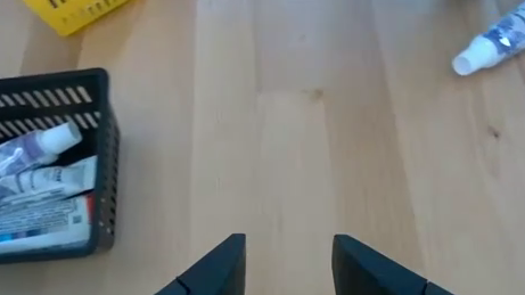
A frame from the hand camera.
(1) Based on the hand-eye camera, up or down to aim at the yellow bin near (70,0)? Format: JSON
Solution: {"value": "up"}
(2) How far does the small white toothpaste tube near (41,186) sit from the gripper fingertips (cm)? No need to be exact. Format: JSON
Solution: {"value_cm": 19}
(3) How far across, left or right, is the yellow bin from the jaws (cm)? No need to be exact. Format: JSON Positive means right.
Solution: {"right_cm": -15}
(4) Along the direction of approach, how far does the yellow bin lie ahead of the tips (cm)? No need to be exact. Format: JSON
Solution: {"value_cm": 20}
